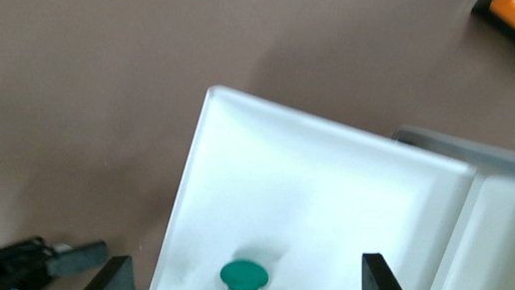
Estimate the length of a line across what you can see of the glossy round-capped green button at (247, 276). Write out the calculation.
Real span ≈ 3.7 cm
Edges: (220, 276), (268, 276)
Apparent span = 268 − 220 = 48 px
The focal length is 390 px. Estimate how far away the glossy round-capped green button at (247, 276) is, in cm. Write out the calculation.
Distance = focal length × real span / apparent span = 390 × 3.7 / 48 = 30.1 cm
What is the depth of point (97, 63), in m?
0.381
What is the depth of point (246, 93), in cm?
39.2
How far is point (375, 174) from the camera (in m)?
0.329
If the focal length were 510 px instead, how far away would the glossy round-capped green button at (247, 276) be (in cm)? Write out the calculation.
Distance = focal length × real span / apparent span = 510 × 3.7 / 48 = 39.3 cm
